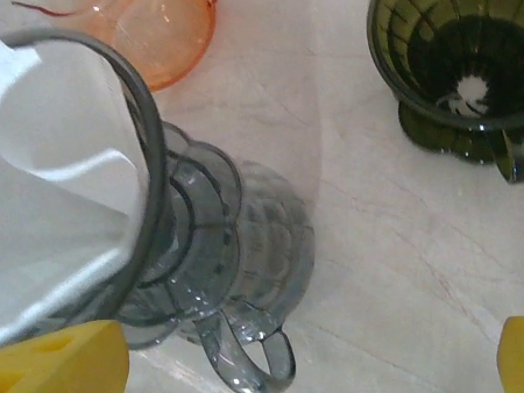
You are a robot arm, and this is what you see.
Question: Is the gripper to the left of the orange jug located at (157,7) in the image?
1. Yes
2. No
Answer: 2

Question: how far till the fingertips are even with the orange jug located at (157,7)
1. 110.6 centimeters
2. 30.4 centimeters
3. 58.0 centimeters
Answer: 2

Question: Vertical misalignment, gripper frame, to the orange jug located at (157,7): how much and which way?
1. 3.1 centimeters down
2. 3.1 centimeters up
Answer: 2

